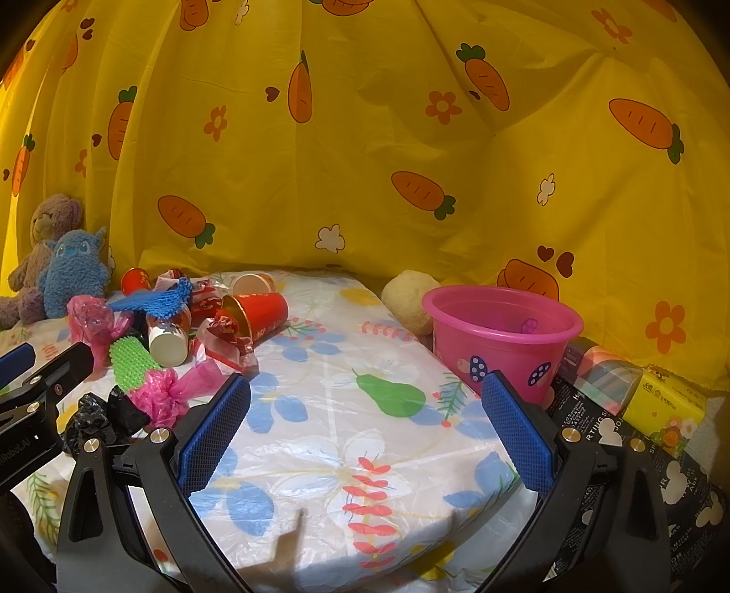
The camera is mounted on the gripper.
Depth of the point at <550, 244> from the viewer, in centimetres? The depth is 46.0 cm.
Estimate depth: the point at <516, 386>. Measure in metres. Estimated at 0.290 m.
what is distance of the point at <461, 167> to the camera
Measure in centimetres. It's about 60.1 cm away.
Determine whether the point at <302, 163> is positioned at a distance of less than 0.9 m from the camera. yep
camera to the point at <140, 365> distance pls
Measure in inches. Looks like 9.8 in.
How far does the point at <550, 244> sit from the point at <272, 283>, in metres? It's about 0.535 m.
